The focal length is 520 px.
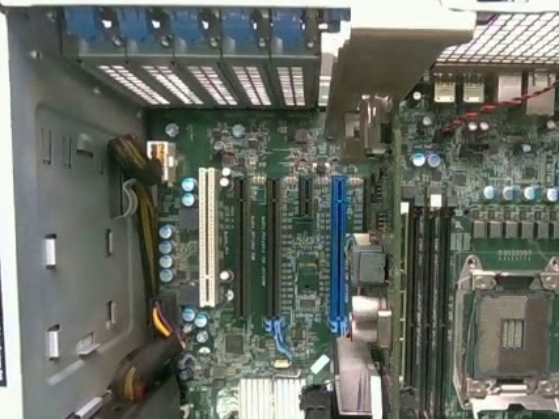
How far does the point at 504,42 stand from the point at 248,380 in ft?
0.814

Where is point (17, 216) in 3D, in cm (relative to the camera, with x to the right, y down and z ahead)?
(-9.6, 0.3, 19.9)

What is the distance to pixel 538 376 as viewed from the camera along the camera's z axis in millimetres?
318

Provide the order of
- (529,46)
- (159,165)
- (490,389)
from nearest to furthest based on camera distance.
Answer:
(529,46)
(159,165)
(490,389)

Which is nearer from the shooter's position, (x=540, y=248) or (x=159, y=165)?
(x=159, y=165)

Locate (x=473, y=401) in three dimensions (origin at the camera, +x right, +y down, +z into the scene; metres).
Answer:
(0.125, 0.124, 0.315)

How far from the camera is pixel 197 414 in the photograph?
33.5 cm

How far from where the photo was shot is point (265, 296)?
334 mm

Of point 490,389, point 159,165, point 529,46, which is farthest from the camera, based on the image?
point 490,389

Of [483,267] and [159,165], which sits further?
[483,267]

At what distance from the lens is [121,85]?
279mm

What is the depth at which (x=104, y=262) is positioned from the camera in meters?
0.277

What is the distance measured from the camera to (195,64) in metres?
0.241

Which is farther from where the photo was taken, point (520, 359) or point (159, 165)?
point (520, 359)

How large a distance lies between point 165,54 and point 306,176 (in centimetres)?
13.0

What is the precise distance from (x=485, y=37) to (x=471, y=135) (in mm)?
85

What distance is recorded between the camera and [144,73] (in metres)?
0.257

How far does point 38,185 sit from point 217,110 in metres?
0.146

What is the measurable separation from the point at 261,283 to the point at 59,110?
0.158 m

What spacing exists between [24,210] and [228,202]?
14.7cm

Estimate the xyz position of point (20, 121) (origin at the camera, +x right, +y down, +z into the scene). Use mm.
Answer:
(-95, -32, 202)

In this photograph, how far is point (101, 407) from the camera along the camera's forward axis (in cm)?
25.4

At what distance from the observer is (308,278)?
0.332 metres
